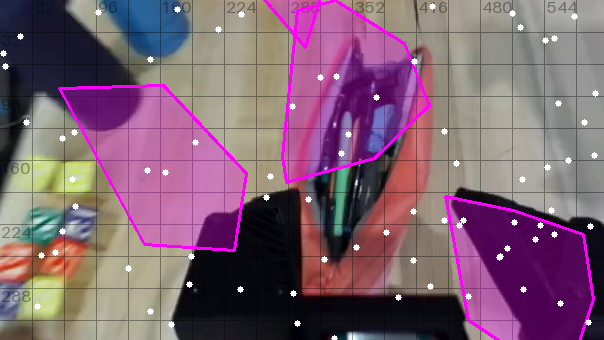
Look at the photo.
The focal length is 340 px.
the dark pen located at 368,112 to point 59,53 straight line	263 mm
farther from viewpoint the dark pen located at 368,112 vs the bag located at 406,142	The dark pen
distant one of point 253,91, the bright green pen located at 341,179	Point 253,91
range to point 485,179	328 mm
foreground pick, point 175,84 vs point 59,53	Point 59,53
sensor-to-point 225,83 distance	375 mm
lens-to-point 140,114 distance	366 mm
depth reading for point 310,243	227 mm
